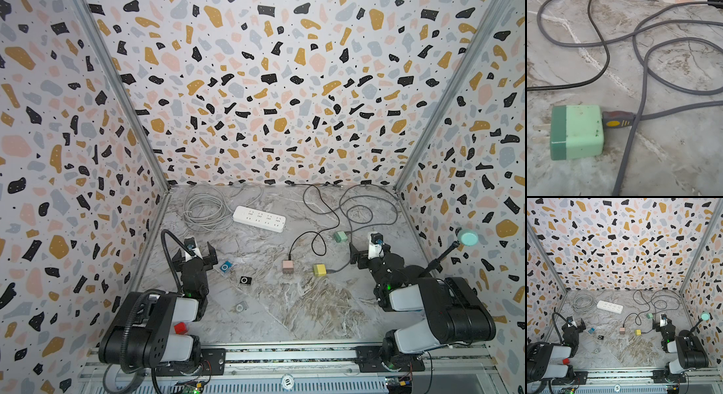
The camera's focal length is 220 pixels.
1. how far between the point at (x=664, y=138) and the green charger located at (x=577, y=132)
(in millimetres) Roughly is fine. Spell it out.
eighty-seven millimetres
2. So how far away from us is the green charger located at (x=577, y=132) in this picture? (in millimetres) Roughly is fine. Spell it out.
one hundred ninety-seven millimetres
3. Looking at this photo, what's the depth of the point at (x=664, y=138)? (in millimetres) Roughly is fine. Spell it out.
two hundred thirty-one millimetres
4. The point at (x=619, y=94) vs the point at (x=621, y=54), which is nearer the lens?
the point at (x=619, y=94)
